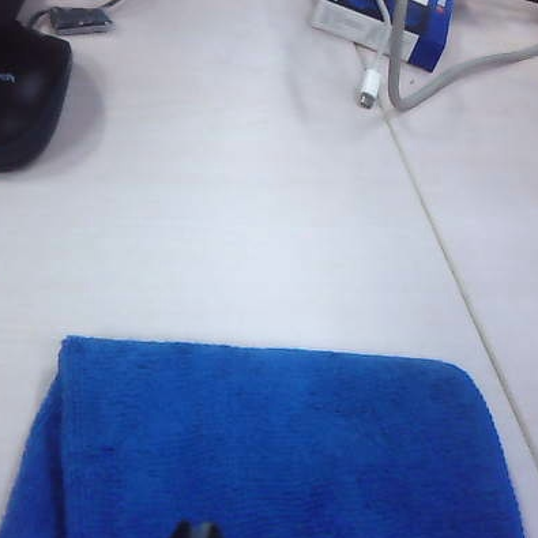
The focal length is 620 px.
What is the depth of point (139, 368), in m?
0.222
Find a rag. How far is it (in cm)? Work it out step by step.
Position in the image: (260, 486)
Endpoints: (19, 472), (508, 472)
Apparent size = 508 − 19 = 489 px
True size ≈ 16.8 cm
Distance from the camera = focal length × true size / apparent size = 620 × 16.8 / 489 = 21.3 cm
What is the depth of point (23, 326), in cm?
24.4
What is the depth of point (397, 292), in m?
0.302
